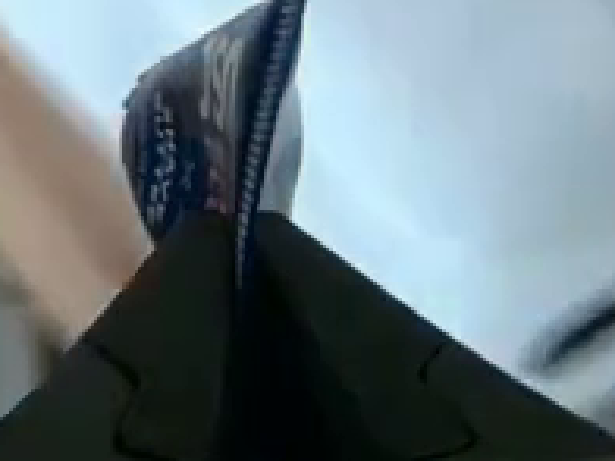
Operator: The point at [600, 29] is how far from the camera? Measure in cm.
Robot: Approximately 24.1 cm.
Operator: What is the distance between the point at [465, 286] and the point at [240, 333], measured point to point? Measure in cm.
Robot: Approximately 19.8 cm.
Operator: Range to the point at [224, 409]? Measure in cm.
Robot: Approximately 7.1 cm.
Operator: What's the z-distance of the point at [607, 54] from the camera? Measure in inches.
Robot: Approximately 9.6 in.
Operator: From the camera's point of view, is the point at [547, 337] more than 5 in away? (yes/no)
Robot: Yes.
